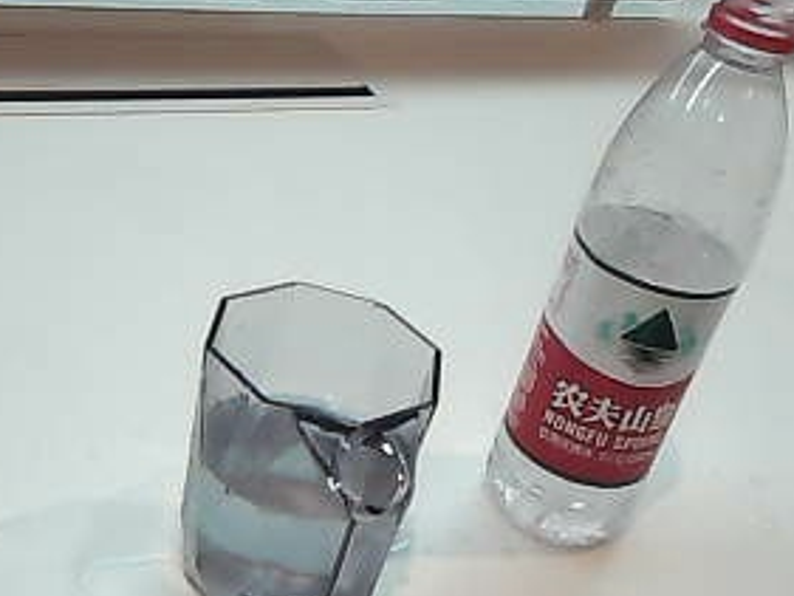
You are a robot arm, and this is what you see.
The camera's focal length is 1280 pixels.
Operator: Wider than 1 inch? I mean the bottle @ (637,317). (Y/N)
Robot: Y.
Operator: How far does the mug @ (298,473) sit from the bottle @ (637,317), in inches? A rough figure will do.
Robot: Around 6 inches.
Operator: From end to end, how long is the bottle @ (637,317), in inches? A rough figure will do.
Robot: Around 9 inches.
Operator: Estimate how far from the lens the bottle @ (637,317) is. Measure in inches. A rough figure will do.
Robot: Around 18 inches.
